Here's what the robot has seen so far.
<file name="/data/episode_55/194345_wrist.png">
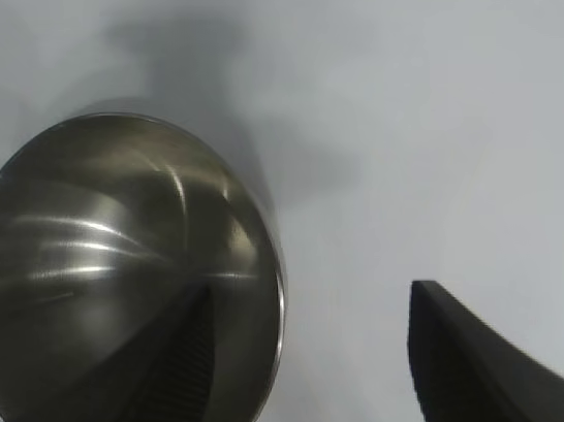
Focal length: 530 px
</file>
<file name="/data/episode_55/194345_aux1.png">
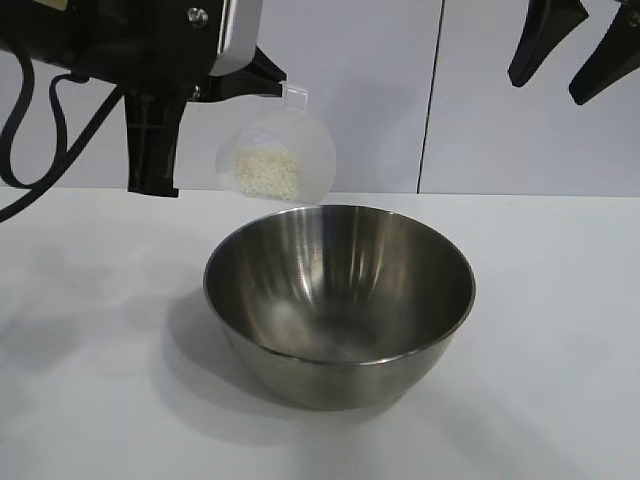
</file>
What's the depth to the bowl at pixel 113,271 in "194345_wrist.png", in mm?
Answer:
Its depth is about 381mm.
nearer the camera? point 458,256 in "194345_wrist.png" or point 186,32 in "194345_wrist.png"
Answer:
The nearer one is point 458,256 in "194345_wrist.png".
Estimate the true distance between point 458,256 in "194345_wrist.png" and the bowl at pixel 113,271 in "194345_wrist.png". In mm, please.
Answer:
Close to 234mm.
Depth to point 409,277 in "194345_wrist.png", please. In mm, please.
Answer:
337mm, roughly.
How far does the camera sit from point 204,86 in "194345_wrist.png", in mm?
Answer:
Close to 378mm.
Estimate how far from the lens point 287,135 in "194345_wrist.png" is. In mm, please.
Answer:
The depth is 361mm.
